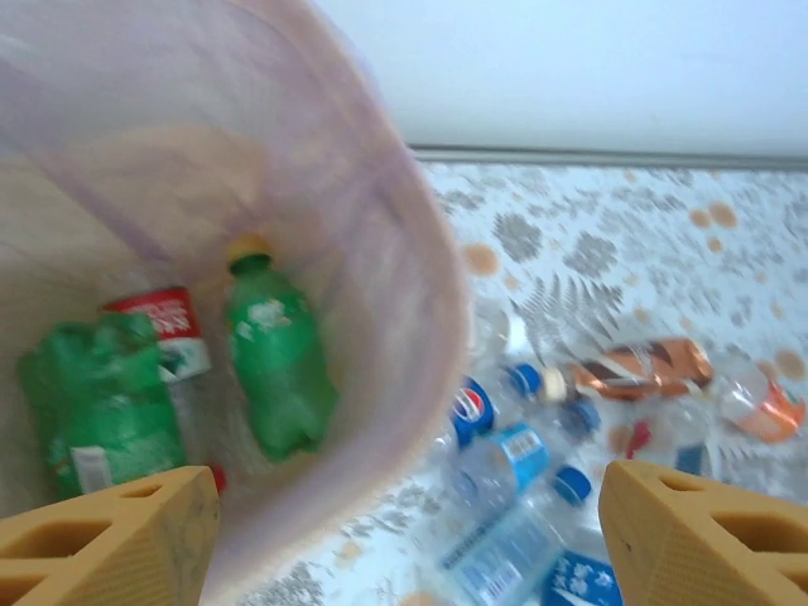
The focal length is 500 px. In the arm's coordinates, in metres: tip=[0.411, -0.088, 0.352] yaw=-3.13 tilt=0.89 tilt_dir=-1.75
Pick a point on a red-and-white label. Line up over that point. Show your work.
Red-and-white label: pixel (160, 335)
Spot straight below the gripper: (360, 505)
Offset right in the picture ≈ -0.118 m
Offset up in the picture ≈ 0.115 m
Picture right, in the arm's axes = (cos(yaw), sin(yaw)) = (cos(-3.13), sin(-3.13)) = (-1.000, -0.012)
Picture up, in the arm's axes = (-sin(yaw), cos(yaw)) = (0.012, -1.000)
Move = offset right × picture right + offset up × picture up = -0.118 × (-1.000, -0.012) + 0.115 × (0.012, -1.000) = (0.119, -0.114) m
Target = tip + move = (0.411, -0.088) + (0.119, -0.114) = (0.530, -0.202) m
Length of the move = √(0.119² + (-0.114)²) = 0.165 m
Lined up to begin with (within 0.02 m)? 0.165 ≥ 0.02, so no
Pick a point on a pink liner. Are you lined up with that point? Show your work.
Pink liner: pixel (379, 241)
Spot straight below the gripper: (360, 505)
Offset right in the picture ≈ 0.007 m
Offset up in the picture ≈ 0.105 m
Picture right, in the arm's axes = (cos(yaw), sin(yaw)) = (cos(-3.13), sin(-3.13)) = (-1.000, -0.012)
Picture up, in the arm's axes = (-sin(yaw), cos(yaw)) = (0.012, -1.000)
Move = offset right × picture right + offset up × picture up = 0.007 × (-1.000, -0.012) + 0.105 × (0.012, -1.000) = (-0.006, -0.105) m
Target = tip + move = (0.411, -0.088) + (-0.006, -0.105) = (0.405, -0.193) m
Length of the move = √((-0.006)² + (-0.105)²) = 0.105 m
Lined up (within 0.02 m)? 0.105 ≥ 0.02, so no
